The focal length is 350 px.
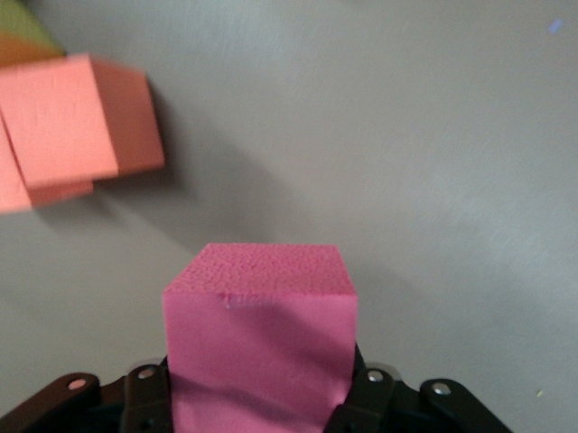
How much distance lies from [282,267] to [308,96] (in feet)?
0.457

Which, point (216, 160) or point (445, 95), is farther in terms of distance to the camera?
point (216, 160)

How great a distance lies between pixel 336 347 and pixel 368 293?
0.510 feet

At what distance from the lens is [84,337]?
0.294 metres

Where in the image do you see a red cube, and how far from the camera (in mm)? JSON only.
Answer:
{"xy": [260, 334], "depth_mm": 108}

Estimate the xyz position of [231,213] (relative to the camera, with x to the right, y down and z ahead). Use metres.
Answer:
(-0.044, -0.005, 0.254)

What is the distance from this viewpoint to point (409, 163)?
0.233 meters

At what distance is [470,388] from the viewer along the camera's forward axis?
269mm

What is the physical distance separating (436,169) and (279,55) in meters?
0.127

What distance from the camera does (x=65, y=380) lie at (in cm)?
10.5

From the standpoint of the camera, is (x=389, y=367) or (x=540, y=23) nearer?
(x=540, y=23)

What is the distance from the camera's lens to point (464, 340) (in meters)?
0.260

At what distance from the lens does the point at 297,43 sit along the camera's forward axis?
0.726 ft

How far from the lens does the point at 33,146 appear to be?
193 mm

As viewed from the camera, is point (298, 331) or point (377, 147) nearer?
point (298, 331)

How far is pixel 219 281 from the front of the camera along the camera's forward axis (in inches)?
4.55

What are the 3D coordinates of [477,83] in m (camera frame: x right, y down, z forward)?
(0.116, -0.086, 0.217)

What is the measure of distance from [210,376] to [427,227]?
18.3 centimetres
